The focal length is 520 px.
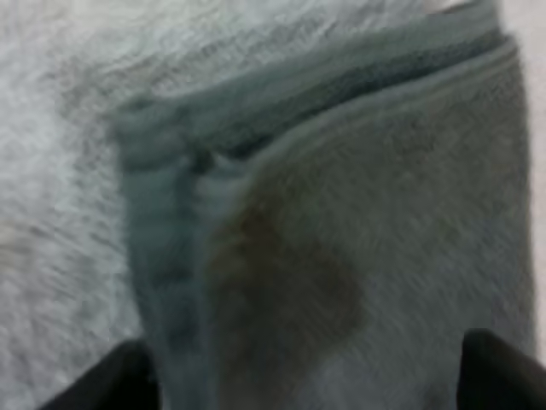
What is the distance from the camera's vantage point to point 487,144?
0.150 metres

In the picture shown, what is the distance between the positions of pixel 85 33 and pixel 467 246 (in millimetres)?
114

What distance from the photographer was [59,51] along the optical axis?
0.286 feet

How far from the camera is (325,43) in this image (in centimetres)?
12.6

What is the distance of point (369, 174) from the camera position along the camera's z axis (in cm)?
12.1

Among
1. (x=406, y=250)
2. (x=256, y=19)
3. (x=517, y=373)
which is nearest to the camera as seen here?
(x=517, y=373)

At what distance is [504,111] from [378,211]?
0.058 metres

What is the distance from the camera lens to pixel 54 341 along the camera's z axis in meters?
0.096

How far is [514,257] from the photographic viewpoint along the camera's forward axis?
17.5 cm

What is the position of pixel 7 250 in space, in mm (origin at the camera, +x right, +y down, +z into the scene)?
(-46, 6, 87)

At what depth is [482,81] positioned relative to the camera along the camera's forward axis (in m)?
0.142

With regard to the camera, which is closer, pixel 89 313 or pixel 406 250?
pixel 89 313

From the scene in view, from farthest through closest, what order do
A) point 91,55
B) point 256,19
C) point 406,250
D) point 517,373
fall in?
1. point 406,250
2. point 256,19
3. point 91,55
4. point 517,373

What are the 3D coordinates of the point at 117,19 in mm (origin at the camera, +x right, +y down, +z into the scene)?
(-29, -34, 92)

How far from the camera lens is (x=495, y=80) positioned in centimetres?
14.6

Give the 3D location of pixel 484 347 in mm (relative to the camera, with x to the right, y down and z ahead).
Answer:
(29, 19, 77)

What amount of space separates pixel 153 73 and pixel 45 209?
0.032 metres

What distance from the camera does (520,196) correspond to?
16.9 cm

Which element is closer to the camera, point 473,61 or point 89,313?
point 89,313

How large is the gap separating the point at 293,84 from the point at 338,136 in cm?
1.6

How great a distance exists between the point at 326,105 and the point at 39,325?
70mm

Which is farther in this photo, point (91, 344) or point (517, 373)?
point (91, 344)

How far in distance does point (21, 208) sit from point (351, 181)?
0.218 feet
